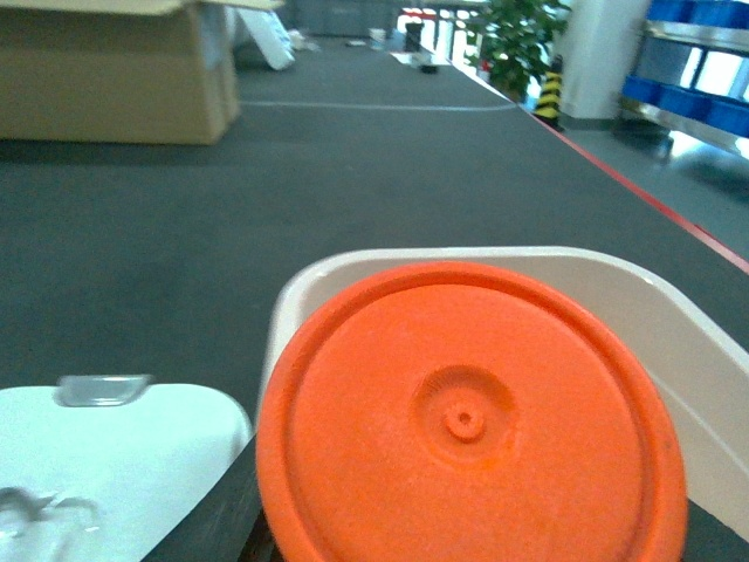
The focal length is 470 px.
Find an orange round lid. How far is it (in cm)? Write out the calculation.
Position in the image: (457, 415)
Opposite edges: (262, 412), (666, 412)
Apparent span = 666 - 262 = 404 px
Physical span ≈ 5.4 cm
Depth = focal length · physical span / apparent span = 470 · 5.4 / 404 = 6.3 cm
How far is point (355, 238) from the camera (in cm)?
64.7
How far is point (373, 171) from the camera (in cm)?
86.6
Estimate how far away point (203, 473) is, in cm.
32.3
